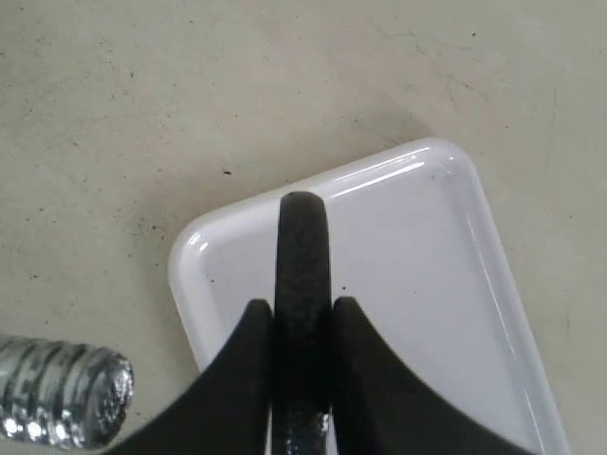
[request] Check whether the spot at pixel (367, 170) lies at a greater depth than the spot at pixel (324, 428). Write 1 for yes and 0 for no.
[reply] 1
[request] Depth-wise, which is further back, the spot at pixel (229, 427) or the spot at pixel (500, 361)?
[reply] spot at pixel (500, 361)
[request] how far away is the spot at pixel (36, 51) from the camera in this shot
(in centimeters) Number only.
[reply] 24.9
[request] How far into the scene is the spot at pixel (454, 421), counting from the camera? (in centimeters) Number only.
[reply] 6.7
